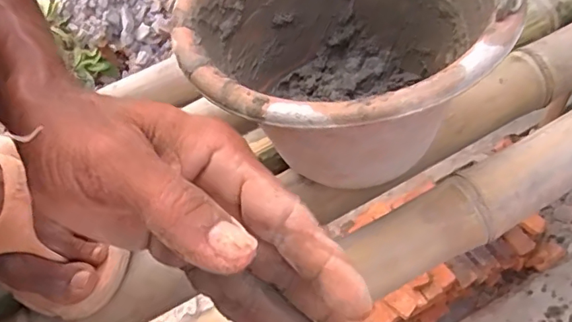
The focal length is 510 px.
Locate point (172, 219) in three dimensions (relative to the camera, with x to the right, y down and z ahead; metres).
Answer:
(-0.039, 0.020, 0.175)

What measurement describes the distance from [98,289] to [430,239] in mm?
276

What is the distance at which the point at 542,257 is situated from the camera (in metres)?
2.284

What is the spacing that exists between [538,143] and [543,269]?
6.877 feet

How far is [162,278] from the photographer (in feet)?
1.490

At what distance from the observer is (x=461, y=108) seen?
18.96 inches

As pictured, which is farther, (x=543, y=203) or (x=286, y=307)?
(x=543, y=203)

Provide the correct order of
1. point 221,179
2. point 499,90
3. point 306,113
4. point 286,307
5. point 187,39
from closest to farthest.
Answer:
point 221,179 → point 286,307 → point 306,113 → point 187,39 → point 499,90

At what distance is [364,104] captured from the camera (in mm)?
293

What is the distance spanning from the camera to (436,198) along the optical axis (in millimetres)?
444

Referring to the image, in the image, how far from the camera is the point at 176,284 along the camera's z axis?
45.6 centimetres

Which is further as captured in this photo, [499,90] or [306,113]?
[499,90]

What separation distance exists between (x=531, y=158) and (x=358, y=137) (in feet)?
0.666

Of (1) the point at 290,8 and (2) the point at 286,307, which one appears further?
(1) the point at 290,8

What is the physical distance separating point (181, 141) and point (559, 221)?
272.3cm

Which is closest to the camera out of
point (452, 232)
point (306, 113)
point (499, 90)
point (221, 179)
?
point (221, 179)

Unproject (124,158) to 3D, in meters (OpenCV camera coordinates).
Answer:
(-0.058, -0.001, 0.182)

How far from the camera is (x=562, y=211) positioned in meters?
2.529

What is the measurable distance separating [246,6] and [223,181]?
281mm

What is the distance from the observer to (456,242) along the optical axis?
0.431 metres

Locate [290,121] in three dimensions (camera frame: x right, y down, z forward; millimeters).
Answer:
(3, -24, 306)

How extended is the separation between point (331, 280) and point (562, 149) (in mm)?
358

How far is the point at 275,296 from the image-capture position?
0.226 m
